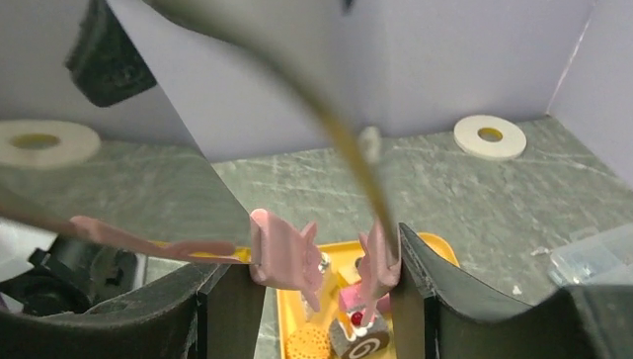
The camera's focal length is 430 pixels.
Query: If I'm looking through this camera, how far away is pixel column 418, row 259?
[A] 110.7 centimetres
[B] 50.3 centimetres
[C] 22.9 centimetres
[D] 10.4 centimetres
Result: D
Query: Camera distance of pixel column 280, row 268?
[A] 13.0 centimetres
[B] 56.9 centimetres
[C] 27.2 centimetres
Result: A
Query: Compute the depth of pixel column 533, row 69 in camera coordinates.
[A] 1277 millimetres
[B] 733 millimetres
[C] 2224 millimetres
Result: B
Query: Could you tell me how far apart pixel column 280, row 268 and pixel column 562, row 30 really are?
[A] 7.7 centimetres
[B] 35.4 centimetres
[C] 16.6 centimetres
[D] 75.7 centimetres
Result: D
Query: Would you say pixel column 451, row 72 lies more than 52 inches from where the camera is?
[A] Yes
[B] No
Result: B
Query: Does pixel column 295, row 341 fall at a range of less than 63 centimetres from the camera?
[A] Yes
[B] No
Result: A
